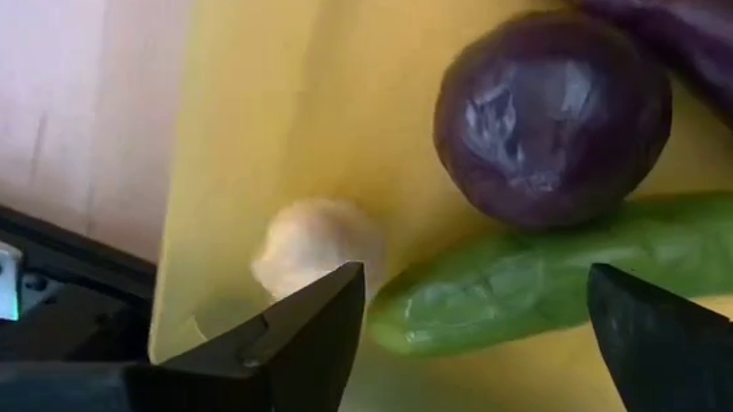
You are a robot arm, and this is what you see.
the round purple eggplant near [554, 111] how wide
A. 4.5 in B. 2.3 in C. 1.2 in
B
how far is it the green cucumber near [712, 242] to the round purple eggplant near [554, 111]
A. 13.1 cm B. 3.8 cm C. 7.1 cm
C
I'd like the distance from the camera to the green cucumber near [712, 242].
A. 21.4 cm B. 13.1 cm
B
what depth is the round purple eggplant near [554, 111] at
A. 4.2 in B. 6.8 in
A
